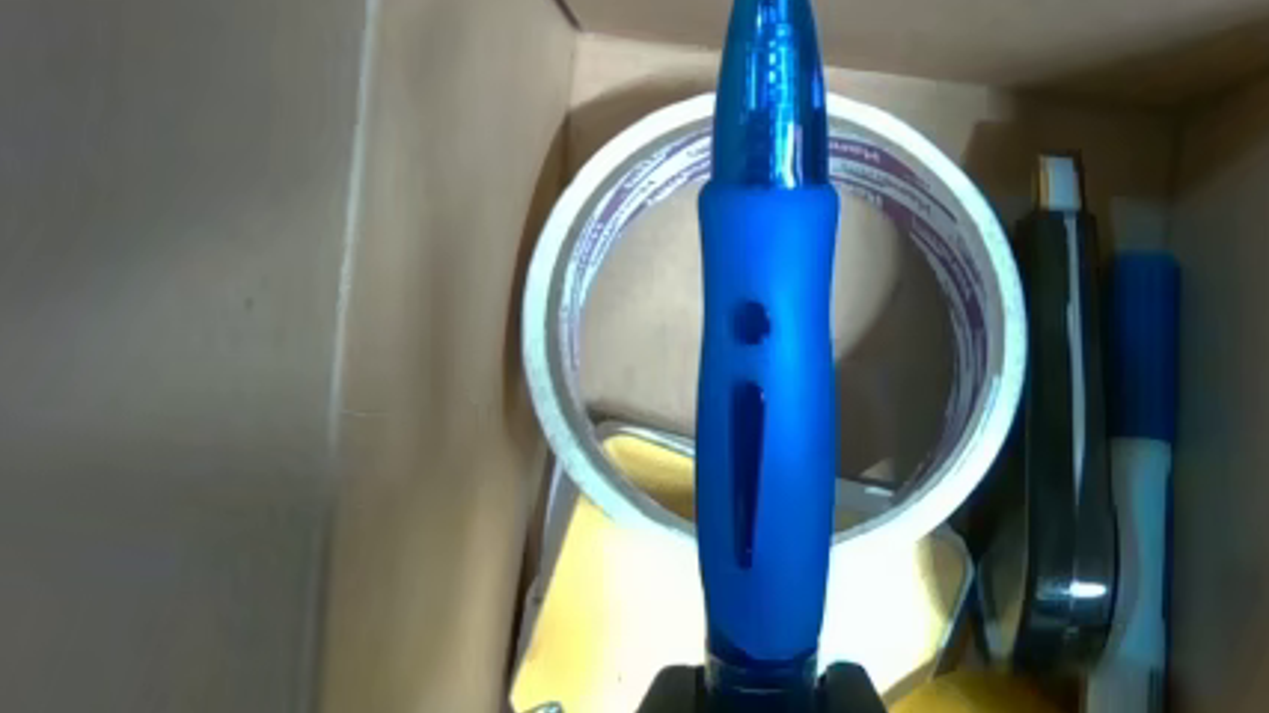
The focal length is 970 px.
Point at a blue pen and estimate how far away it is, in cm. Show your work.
Location: (768, 200)
Edge pixels: (696, 426), (836, 426)
Span in pixels = 836 − 696 = 140 px
True span ≈ 1.1 cm
Depth = focal length × true span ÷ span in pixels = 970 × 1.1 ÷ 140 = 7.6 cm
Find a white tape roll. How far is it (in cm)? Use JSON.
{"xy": [896, 170], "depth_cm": 17.8}
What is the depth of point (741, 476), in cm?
7.5
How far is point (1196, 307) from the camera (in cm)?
18.1
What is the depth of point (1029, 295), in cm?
17.7
